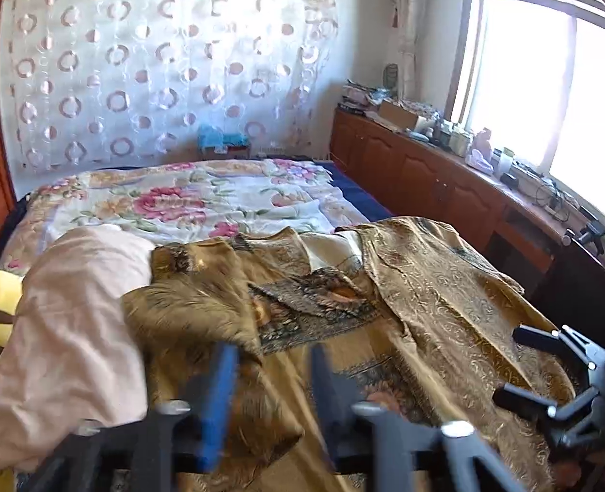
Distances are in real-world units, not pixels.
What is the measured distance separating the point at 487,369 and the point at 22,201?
1.425m

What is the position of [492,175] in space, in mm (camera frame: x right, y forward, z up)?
(1042, 1376, 409)

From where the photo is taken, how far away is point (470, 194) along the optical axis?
4.283ft

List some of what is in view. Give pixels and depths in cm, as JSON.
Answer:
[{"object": "pale pink cloth", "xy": [74, 340], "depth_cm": 16.9}, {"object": "floral bedspread", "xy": [191, 194], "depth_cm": 102.6}, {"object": "cluttered wooden cabinet", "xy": [448, 185], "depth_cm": 141.9}]

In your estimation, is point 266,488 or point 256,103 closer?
point 266,488

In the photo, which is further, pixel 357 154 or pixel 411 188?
pixel 357 154

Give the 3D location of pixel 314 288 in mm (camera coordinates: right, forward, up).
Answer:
(14, 326, -46)

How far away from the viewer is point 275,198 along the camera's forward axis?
3.605ft

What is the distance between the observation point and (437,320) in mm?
324

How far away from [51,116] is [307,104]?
1.709 metres

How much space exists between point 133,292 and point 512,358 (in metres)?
0.419

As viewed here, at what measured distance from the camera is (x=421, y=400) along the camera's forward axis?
0.764 ft

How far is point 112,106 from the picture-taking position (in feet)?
4.599

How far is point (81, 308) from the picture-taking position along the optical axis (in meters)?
0.192

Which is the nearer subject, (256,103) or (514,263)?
(514,263)

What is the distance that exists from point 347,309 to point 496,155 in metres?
1.641

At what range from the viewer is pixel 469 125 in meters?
1.669

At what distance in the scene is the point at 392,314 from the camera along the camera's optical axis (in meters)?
0.312
